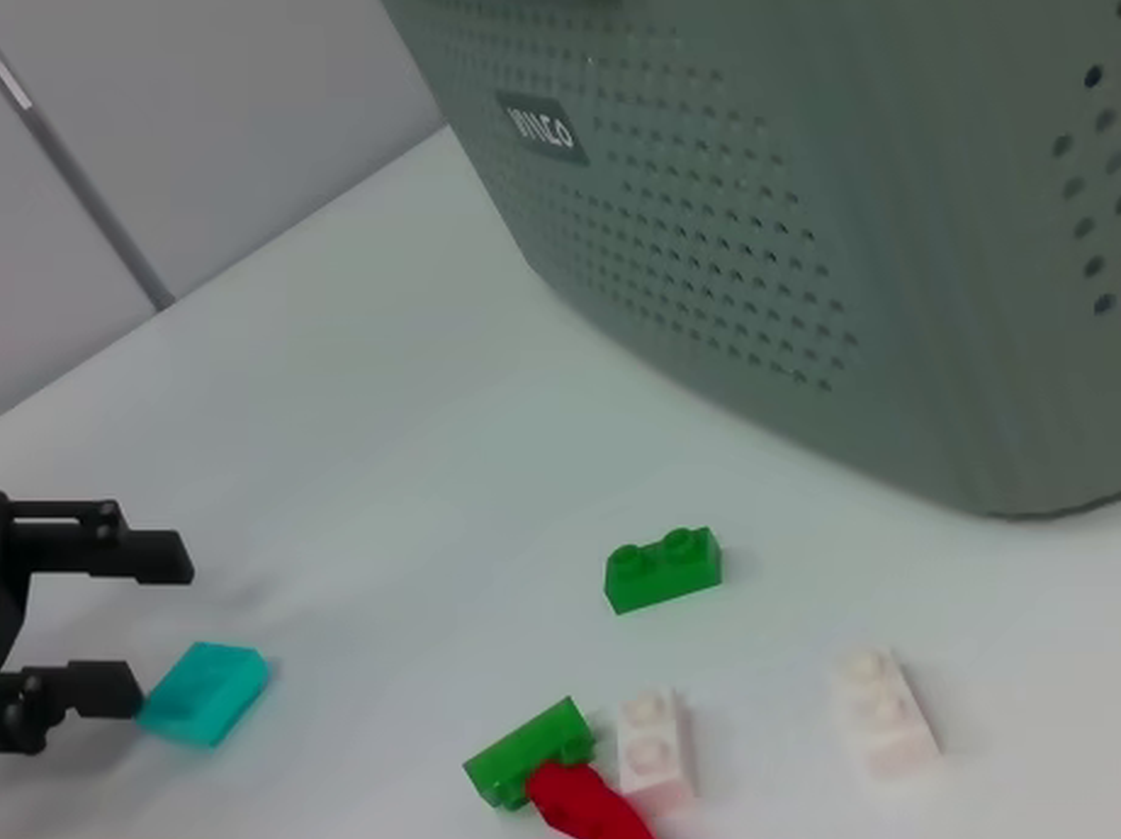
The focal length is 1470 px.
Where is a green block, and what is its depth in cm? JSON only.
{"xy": [682, 565], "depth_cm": 40.5}
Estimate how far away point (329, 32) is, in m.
0.816
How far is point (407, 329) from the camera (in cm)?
64.1
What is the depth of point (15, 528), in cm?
47.3
